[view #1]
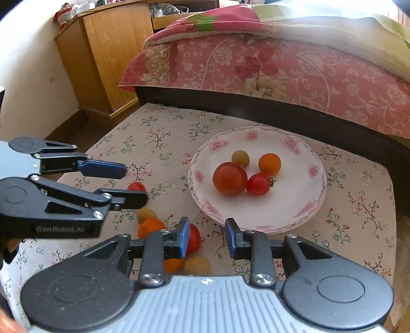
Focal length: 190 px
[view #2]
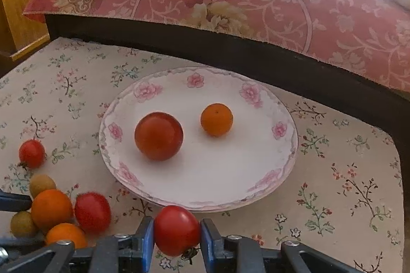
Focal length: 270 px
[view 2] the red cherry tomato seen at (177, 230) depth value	0.134 m
